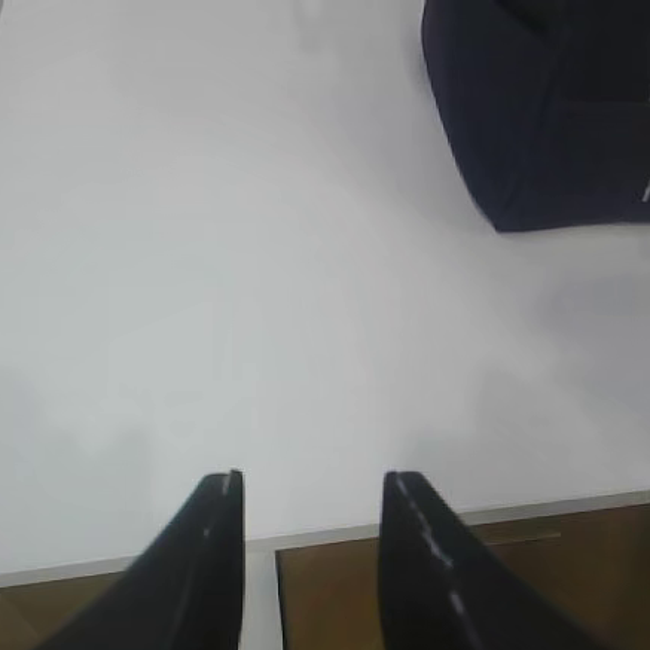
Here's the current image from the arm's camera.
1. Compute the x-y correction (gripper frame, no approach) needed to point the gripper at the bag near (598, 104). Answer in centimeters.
13.8cm to the right, 5.1cm up
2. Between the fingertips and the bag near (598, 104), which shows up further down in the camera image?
The fingertips
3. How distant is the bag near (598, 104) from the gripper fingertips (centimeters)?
Approximately 30.7cm
